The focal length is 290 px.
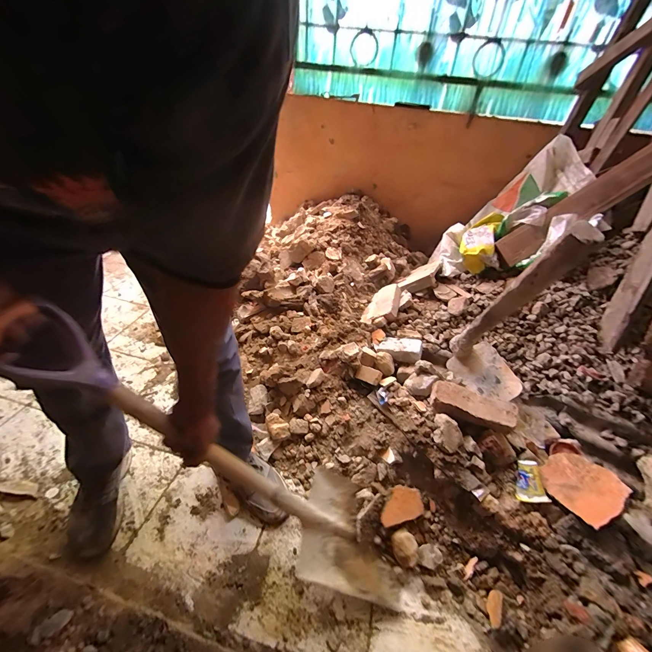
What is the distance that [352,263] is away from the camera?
1237 millimetres

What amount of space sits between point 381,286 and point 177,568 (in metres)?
1.100

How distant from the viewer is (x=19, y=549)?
26.06 inches

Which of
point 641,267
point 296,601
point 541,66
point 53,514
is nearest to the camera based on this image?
point 296,601

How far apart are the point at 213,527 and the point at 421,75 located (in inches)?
73.00

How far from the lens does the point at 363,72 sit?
4.396 ft

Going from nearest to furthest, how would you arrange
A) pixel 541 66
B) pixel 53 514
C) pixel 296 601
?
pixel 296 601 < pixel 53 514 < pixel 541 66

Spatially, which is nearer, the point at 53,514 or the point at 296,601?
the point at 296,601

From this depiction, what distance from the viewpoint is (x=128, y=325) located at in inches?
50.19

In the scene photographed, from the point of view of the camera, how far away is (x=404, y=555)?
0.687 metres

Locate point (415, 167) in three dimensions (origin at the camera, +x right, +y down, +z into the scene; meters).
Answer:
(0.449, -0.796, 1.484)

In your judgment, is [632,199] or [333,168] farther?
[333,168]

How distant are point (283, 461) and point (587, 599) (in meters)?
0.720

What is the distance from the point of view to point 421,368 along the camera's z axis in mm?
900

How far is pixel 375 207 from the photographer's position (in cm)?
145.0

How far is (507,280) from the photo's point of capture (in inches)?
41.30

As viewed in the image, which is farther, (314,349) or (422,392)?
(314,349)

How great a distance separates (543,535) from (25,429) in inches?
56.18

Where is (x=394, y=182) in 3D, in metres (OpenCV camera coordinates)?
(0.358, -0.748, 1.535)

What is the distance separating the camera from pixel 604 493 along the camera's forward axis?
25.97 inches

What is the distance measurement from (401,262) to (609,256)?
0.681 m

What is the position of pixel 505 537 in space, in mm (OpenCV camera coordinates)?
(419, 495, 689)

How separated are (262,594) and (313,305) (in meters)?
0.808
